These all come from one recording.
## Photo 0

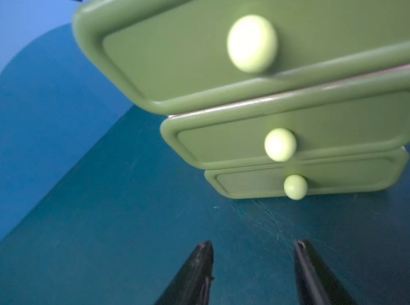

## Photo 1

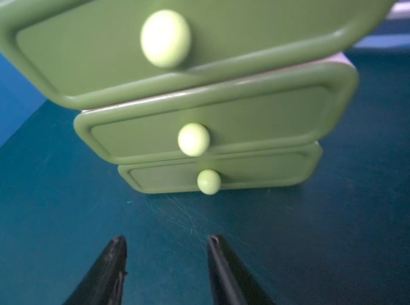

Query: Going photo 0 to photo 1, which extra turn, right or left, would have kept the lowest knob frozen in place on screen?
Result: left
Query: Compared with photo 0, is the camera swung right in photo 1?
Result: yes
